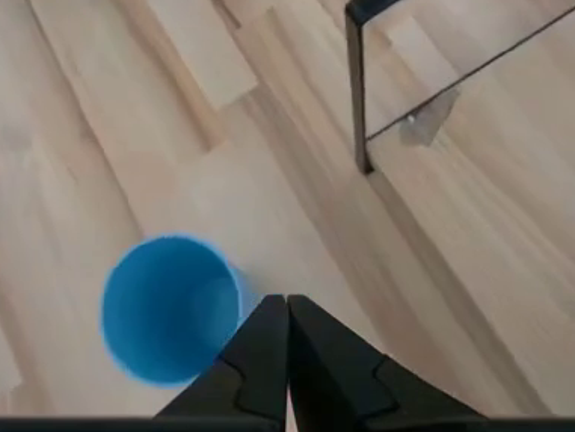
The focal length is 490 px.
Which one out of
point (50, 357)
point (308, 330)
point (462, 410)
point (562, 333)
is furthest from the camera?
point (50, 357)

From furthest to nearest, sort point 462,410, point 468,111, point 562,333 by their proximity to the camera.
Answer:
point 468,111 > point 562,333 > point 462,410

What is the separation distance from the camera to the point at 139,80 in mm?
396

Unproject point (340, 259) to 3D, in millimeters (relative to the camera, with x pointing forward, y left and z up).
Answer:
(342, -35, -30)

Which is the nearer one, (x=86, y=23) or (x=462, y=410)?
(x=462, y=410)

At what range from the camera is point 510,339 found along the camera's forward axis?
27.5 centimetres

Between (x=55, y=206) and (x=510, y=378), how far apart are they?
350mm

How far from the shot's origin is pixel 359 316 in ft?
1.087

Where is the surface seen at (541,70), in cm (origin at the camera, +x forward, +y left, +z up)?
(30.5, -14.8, 8.6)

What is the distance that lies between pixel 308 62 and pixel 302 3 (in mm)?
51

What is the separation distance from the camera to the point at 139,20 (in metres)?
0.409

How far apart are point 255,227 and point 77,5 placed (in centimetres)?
26.2

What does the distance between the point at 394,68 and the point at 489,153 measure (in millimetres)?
105

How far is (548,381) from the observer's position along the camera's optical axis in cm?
26.8

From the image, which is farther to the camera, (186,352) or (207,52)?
(207,52)

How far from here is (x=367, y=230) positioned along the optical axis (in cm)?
34.3

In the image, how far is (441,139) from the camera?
0.999ft

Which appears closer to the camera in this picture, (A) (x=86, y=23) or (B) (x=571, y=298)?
(B) (x=571, y=298)

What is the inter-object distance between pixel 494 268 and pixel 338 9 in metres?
0.224

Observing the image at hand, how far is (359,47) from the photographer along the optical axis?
19.7cm

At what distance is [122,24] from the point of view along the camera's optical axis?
0.411 m

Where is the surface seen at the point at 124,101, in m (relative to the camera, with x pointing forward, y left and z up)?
(0.394, 0.134, 0.093)

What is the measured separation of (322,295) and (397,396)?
27.6 centimetres
